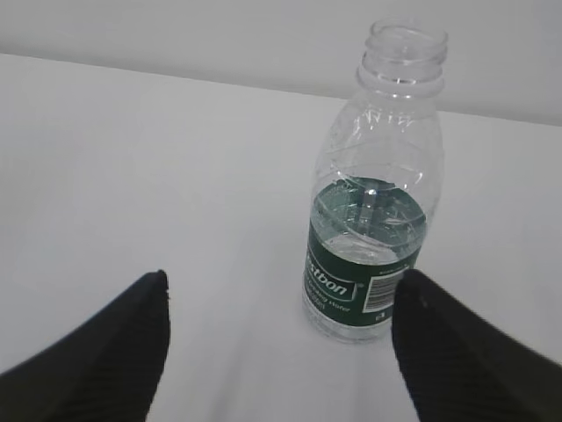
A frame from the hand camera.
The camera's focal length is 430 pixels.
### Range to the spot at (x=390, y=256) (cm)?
19.8 cm

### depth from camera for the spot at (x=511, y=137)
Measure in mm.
414 mm

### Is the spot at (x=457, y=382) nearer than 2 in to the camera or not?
no

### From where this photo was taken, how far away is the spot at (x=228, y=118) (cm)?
43.5 cm

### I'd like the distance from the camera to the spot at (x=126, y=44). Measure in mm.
512 mm

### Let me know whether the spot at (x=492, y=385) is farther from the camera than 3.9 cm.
yes

